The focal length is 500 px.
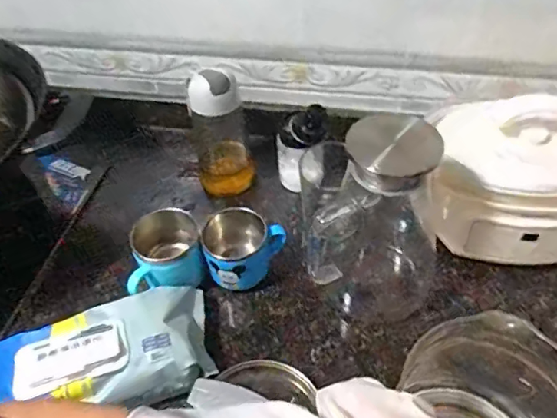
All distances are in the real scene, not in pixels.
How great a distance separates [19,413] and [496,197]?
49.4cm

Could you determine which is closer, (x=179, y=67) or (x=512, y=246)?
(x=512, y=246)

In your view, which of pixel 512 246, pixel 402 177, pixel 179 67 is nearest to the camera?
pixel 402 177

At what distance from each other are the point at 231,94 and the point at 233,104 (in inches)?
0.81

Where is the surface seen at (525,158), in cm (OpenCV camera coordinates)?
(29.3, -5.9, 59.6)

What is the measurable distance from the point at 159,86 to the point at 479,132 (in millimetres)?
500

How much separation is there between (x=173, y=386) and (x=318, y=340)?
0.596ft

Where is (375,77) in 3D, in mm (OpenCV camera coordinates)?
(143, -194, 741)

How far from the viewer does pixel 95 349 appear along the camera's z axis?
51.6 cm

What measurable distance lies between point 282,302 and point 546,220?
320mm

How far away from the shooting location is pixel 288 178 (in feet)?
2.440

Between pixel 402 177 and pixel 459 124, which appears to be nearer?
pixel 402 177

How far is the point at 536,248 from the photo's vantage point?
593 millimetres

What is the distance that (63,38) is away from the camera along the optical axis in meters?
0.812

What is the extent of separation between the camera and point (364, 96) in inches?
30.46

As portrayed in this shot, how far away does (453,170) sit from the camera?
55.8 cm

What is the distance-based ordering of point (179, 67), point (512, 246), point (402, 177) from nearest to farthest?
point (402, 177), point (512, 246), point (179, 67)

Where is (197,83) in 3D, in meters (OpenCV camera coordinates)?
(-0.103, -0.159, 0.639)

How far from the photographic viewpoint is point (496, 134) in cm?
60.2

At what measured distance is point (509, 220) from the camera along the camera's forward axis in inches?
22.41

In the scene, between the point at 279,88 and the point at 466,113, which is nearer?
the point at 466,113

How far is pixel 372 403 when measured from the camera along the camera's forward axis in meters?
0.337
